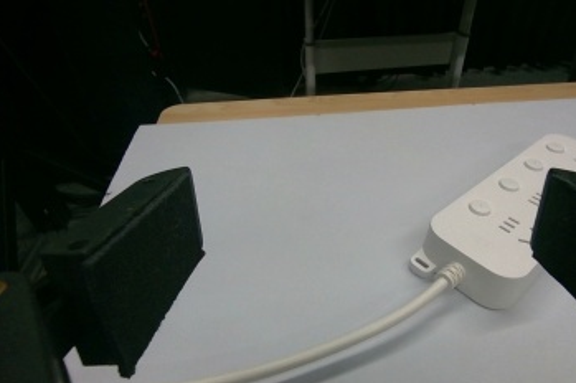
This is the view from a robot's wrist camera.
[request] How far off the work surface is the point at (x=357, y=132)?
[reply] It's 0.0 cm up.
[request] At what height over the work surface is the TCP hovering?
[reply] I'd estimate 12.5 cm.
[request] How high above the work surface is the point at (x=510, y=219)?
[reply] Its height is 3.1 cm.
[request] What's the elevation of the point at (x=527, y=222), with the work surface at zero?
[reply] Its height is 3.1 cm.
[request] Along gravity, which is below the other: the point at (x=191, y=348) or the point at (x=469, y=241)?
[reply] It's the point at (x=191, y=348).
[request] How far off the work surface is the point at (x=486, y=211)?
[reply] Its height is 3.2 cm.
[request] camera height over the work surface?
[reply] The camera is at 19.5 cm.
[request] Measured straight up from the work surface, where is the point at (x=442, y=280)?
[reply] Its height is 2.0 cm.
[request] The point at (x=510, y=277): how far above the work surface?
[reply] Its height is 3.0 cm.
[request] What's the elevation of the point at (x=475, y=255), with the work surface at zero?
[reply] Its height is 3.1 cm.
